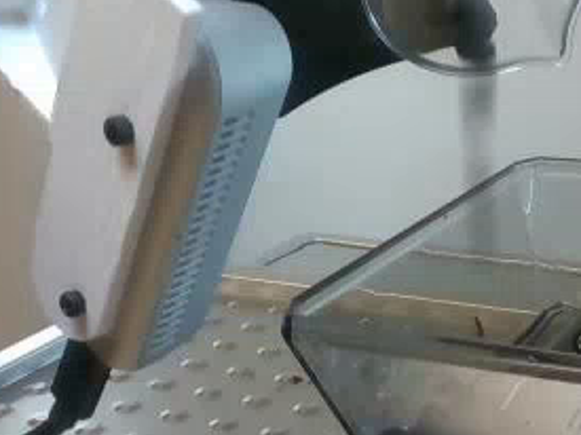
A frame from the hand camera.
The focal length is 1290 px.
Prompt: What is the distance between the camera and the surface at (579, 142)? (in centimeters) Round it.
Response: 119

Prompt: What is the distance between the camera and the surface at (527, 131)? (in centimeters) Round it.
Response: 121

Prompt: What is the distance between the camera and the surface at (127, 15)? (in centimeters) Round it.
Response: 24

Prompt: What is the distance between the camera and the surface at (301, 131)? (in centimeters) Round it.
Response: 134

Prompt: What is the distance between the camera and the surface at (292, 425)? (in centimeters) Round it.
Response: 38

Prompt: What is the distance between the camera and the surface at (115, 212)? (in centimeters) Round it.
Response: 25

